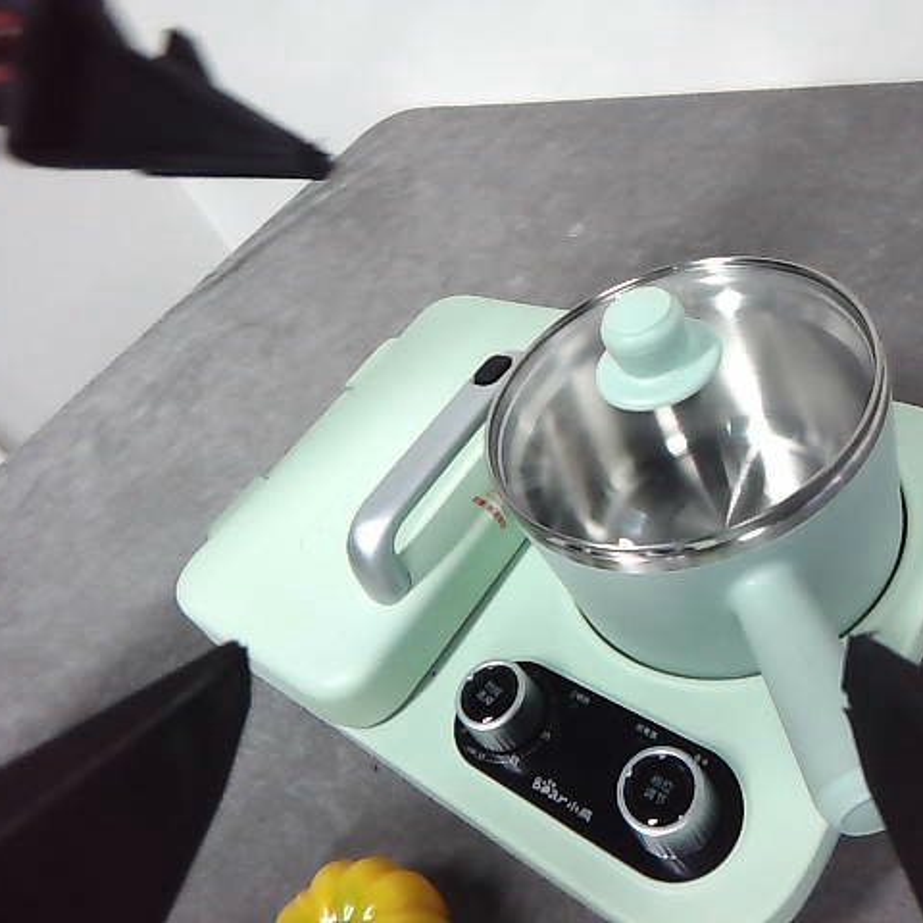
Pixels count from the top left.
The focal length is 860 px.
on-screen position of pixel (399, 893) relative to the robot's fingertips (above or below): below
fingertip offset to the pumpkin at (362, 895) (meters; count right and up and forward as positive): -0.077, -0.227, 0.167
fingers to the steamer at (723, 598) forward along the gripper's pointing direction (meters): 0.164
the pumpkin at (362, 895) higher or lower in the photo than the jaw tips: lower
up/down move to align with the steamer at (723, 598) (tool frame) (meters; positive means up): -0.085
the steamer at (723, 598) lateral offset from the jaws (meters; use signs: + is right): 0.062
